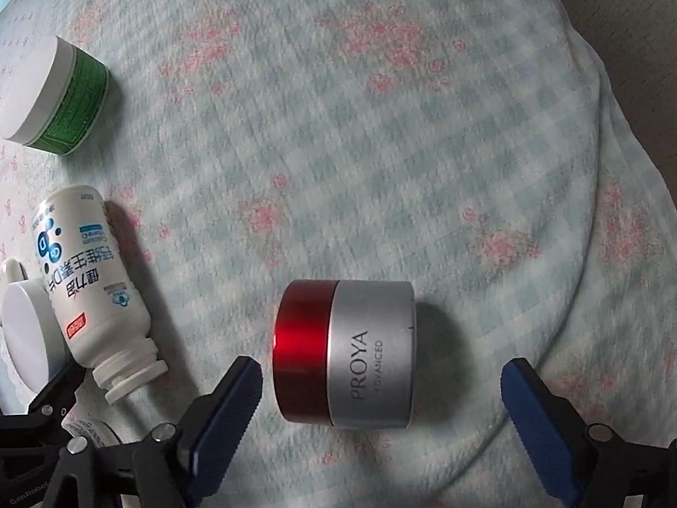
**In pixel coordinates, is x of the red-capped jar minus x of the white bottle at 101,314 positive or negative?**
Positive.

**If a card slides sideways across the lens and the red-capped jar is still visible after the white bottle at 101,314 is hidden, which side did the card come from, left or right?**
Left.

